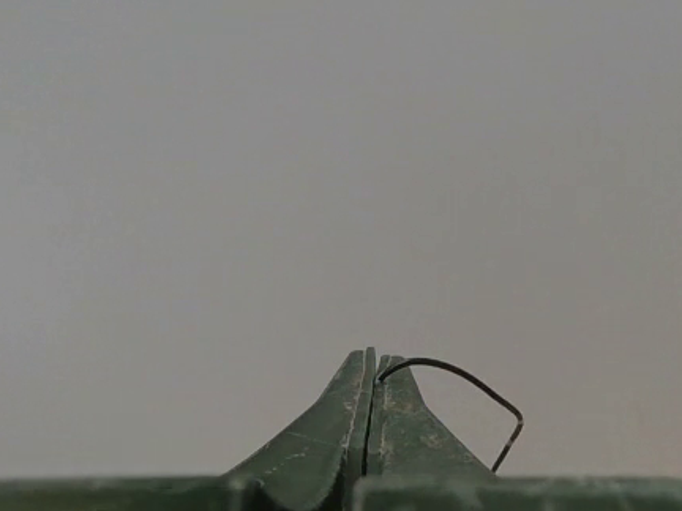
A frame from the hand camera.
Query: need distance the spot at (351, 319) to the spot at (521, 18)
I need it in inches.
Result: 10.6 in
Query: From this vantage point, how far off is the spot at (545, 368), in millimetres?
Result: 520 mm
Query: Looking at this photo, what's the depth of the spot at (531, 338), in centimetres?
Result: 51.4 cm
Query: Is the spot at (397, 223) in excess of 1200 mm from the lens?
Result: no
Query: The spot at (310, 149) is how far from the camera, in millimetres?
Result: 483 mm
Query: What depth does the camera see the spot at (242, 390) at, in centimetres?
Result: 52.2 cm
